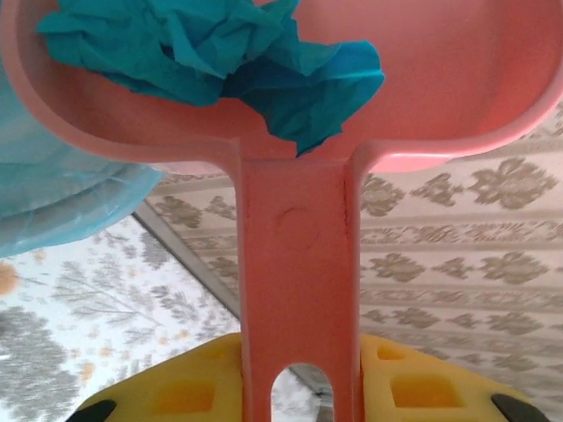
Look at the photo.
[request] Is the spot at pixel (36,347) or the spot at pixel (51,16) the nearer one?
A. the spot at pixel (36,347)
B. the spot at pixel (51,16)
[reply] B.
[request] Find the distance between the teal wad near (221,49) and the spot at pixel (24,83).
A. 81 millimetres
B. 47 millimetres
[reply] B.
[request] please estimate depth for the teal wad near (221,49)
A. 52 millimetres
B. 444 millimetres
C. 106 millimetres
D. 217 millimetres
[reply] C.
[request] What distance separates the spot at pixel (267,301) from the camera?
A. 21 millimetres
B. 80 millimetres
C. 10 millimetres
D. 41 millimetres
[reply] B.
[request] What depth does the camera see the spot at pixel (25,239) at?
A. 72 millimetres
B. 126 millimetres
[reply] B.
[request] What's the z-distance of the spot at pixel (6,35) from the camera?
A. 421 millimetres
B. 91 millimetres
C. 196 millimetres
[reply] B.
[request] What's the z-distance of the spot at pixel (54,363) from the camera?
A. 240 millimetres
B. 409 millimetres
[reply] B.
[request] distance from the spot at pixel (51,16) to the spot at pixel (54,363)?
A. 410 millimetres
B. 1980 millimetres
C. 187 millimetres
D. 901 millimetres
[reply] A.
